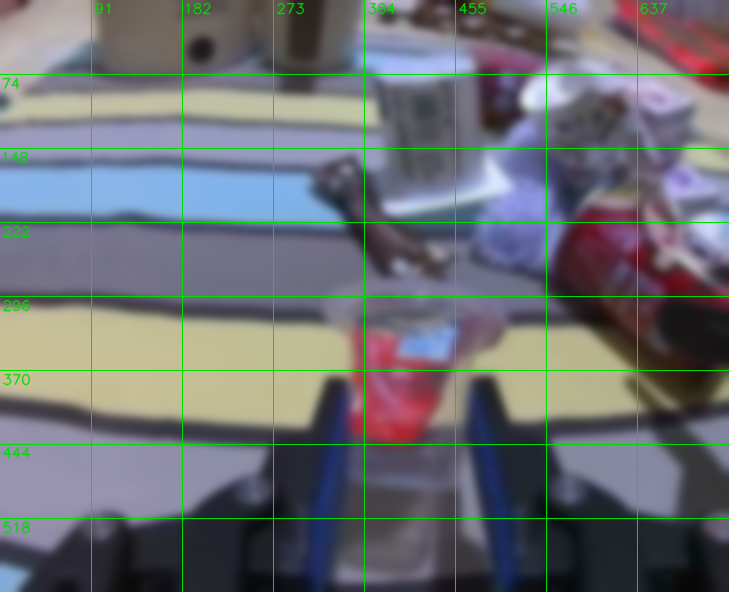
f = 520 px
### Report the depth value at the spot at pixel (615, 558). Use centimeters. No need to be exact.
around 6 cm

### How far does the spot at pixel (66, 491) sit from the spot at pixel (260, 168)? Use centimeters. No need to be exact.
around 19 cm

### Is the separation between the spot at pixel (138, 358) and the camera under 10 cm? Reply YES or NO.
NO

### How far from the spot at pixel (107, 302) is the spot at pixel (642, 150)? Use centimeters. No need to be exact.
around 24 cm

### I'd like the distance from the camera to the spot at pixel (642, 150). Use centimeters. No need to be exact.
around 20 cm

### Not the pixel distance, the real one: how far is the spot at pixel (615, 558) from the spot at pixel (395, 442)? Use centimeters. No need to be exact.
around 5 cm

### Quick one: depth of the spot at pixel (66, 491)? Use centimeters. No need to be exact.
around 13 cm

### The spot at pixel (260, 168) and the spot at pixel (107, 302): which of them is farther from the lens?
the spot at pixel (260, 168)

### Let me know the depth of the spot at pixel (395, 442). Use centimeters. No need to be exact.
around 11 cm

